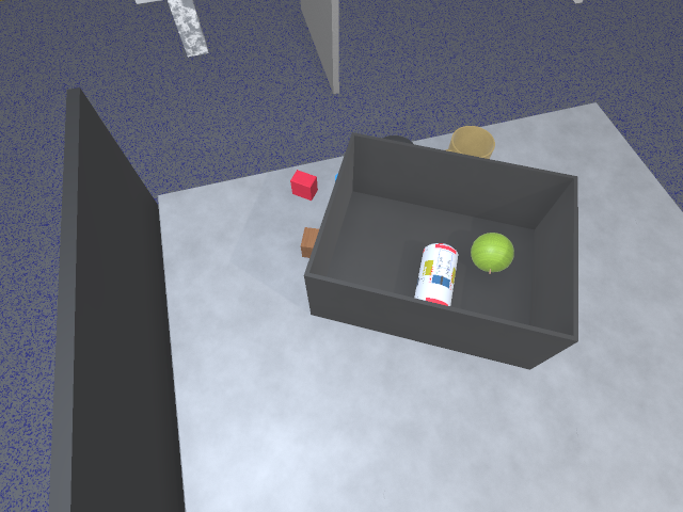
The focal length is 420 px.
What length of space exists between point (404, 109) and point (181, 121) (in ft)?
3.697

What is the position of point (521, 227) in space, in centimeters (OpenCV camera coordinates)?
(37.2, -5.8, 87.2)

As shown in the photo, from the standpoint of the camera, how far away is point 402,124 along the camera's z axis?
2105 millimetres

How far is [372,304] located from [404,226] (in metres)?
0.263

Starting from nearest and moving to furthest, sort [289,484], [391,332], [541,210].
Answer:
[289,484]
[391,332]
[541,210]

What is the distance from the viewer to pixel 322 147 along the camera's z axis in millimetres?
2032

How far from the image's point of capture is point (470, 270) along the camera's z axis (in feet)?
2.708

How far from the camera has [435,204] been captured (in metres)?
0.880

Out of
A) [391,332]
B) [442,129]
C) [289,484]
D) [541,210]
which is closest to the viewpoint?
[289,484]

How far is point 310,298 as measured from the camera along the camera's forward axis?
71.1cm

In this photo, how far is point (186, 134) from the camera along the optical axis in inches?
81.49

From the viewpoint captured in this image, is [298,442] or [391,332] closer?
[298,442]

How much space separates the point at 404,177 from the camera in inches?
32.77

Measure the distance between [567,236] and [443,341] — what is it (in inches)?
10.57

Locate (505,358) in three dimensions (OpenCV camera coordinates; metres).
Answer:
(0.280, 0.176, 0.722)

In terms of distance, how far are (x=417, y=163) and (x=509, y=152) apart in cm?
31.3

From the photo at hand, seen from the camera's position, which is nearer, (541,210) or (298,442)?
(298,442)

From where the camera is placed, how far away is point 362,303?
0.671 meters

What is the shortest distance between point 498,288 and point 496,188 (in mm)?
190

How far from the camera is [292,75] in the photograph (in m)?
2.273

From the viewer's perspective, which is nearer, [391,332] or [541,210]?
[391,332]

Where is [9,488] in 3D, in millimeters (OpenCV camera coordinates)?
(-1068, 745, 1355)

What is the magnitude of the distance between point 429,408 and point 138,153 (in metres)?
1.876
